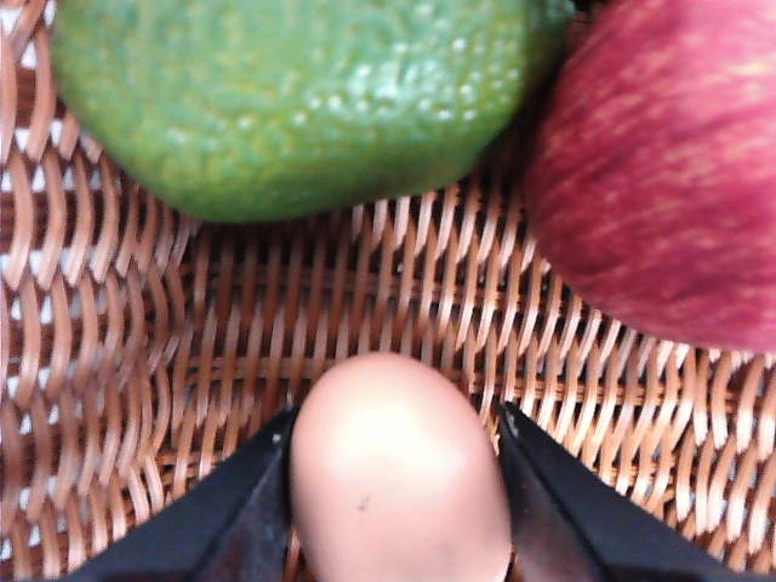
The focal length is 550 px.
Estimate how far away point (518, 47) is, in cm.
8.4
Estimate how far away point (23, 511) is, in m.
0.098
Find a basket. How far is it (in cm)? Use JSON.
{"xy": [365, 292], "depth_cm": 13.1}
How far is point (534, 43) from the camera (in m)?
0.087
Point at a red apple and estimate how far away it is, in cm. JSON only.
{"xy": [661, 170], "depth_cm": 7.2}
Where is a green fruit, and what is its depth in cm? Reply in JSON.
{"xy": [292, 98], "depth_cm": 7.5}
